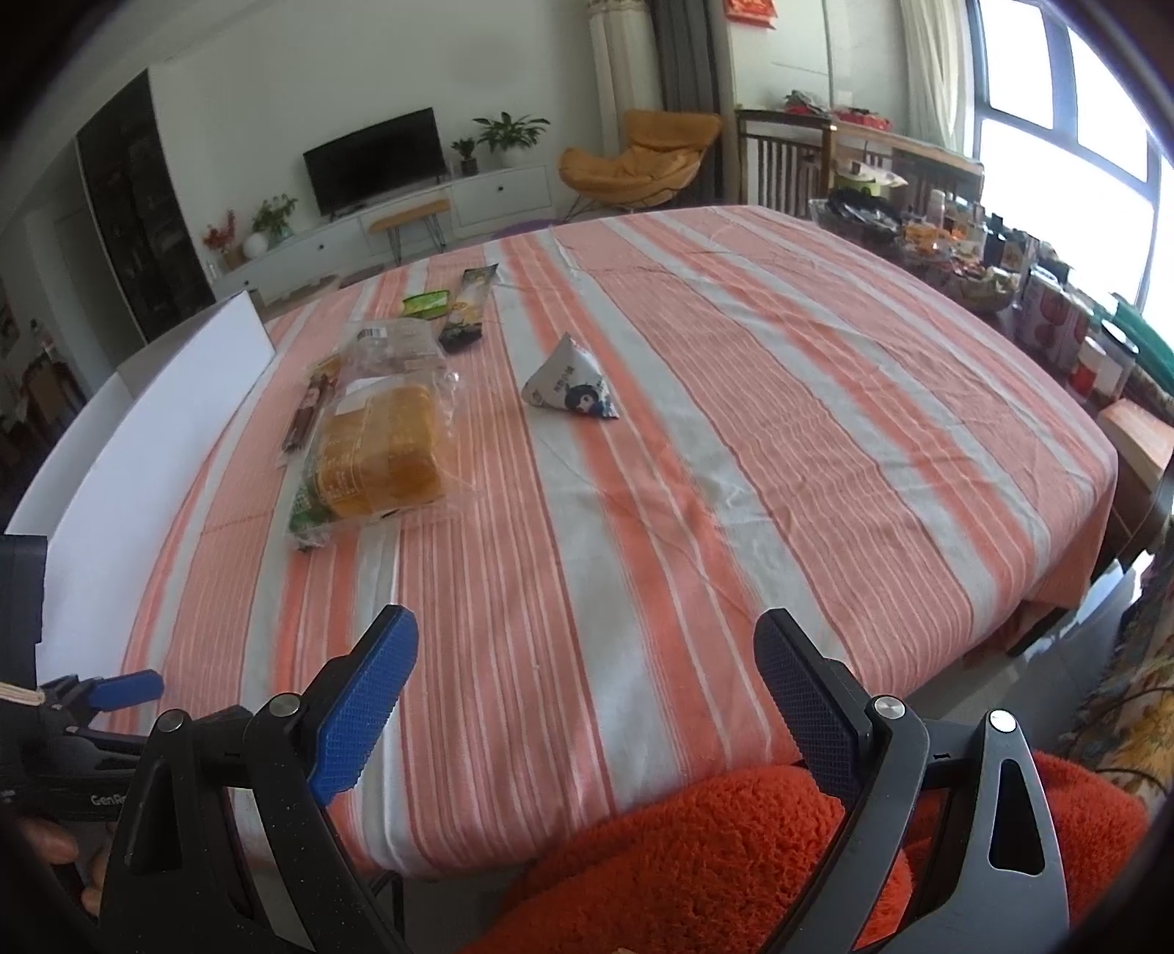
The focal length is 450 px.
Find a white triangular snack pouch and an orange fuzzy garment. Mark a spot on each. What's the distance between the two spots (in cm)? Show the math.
White triangular snack pouch: at (569, 382), depth ≈ 28.0 cm
Orange fuzzy garment: at (723, 849), depth ≈ 9.4 cm
Difference in the image plane ≈ 17.6 cm
Depth difference = 28.0 − 9.4 = 18.6 cm
Total distance = √(difference in the image plane² + depth difference²) = √(17.6² + 18.6²) = 25.6 cm
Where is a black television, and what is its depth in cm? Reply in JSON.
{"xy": [393, 153], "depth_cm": 210.8}
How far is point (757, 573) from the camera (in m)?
0.198
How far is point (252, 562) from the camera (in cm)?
24.0
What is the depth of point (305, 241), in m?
2.200
